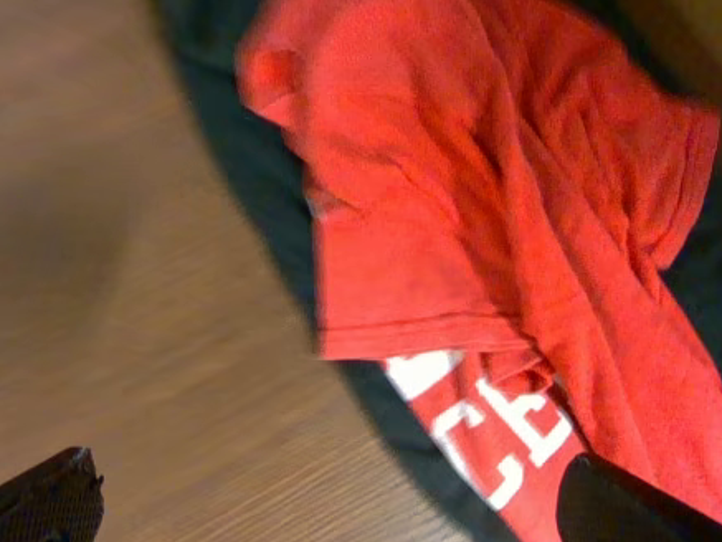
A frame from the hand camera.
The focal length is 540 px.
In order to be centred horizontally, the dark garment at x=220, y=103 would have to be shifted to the right.
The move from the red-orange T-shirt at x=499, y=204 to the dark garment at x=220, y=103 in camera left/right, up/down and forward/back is 15.5cm to the left, 6.0cm up and 1.5cm forward.
